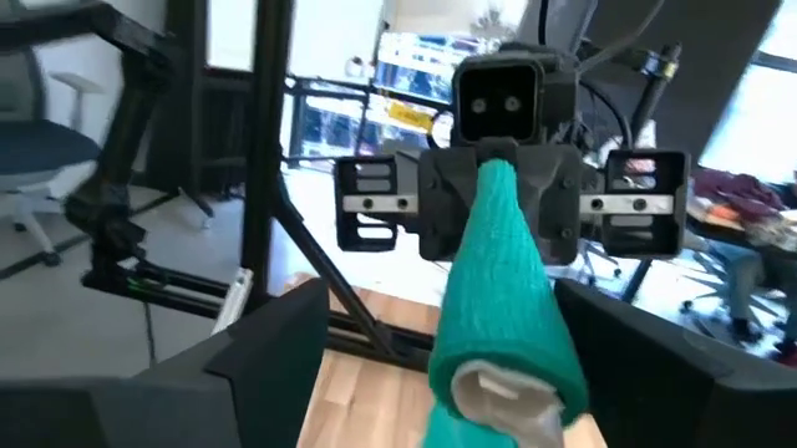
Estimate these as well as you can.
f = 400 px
1. How long is a straight line from the fingertips to the teal cloth seen at (x=502, y=327)?
(1) 0.8 in
(2) 2.4 in
(3) 1.3 in
(4) 0.4 in
3
